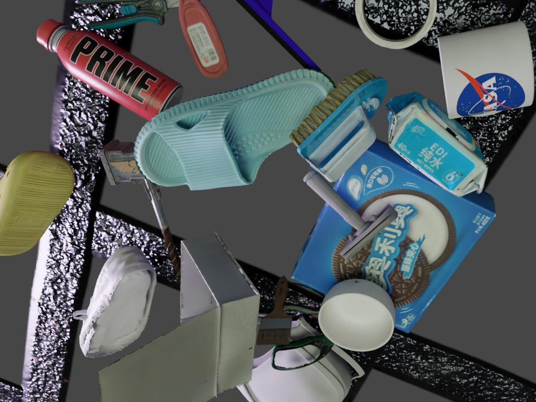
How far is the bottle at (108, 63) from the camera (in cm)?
65.0
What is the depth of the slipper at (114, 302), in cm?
83.9
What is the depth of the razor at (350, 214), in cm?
64.9
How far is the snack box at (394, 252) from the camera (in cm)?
71.4
